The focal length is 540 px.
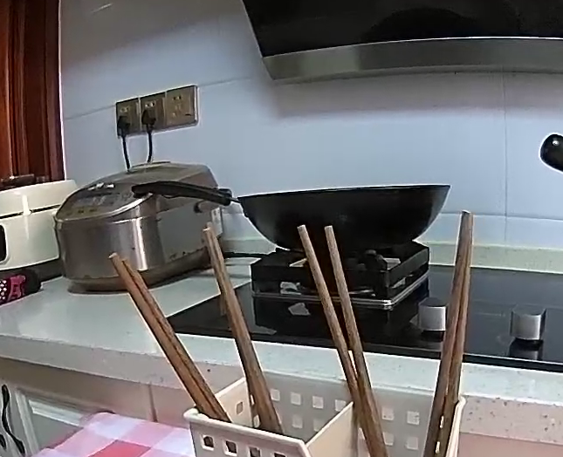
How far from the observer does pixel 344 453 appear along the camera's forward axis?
313 millimetres

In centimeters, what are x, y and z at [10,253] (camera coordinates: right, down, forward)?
(-59.8, 2.7, 109.2)

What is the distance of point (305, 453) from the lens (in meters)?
0.257

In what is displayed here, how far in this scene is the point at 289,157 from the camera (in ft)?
3.744

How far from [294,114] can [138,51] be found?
0.483 metres

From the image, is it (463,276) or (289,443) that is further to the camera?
(463,276)

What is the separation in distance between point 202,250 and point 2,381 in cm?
44.8

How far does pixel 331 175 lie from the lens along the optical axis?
3.615ft

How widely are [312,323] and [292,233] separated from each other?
14.9 centimetres

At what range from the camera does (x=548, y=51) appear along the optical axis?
30.85 inches

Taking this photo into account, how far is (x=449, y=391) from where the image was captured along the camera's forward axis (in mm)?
291

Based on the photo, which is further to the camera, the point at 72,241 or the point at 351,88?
the point at 351,88

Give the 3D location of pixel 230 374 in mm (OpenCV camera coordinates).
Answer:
(-53, 146, 530)

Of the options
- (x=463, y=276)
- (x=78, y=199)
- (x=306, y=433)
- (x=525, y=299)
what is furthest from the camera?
(x=78, y=199)

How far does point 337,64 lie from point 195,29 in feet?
1.413

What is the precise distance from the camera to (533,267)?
2.967ft

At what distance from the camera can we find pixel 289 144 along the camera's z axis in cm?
113.7

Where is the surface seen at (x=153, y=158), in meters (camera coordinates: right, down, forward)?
(-0.315, -0.182, 1.312)

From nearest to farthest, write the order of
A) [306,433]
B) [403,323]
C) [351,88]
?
1. [306,433]
2. [403,323]
3. [351,88]

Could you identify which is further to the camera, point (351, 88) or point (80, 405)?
point (351, 88)

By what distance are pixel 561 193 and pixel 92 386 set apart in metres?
0.845

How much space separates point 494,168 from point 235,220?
569 mm

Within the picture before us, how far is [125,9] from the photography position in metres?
1.312
